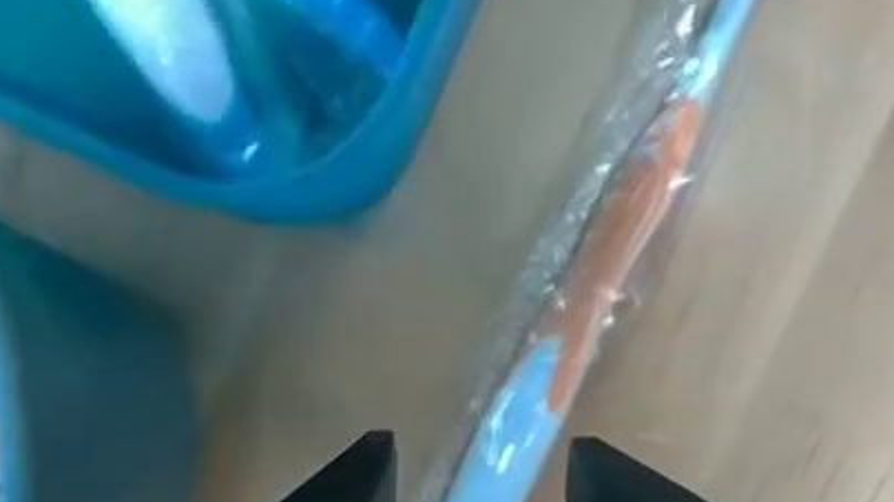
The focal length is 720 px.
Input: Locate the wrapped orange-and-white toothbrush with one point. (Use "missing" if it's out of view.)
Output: (598, 279)
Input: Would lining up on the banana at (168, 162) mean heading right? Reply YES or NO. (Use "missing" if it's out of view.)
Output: missing
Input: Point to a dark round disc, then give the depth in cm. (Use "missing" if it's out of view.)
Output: missing
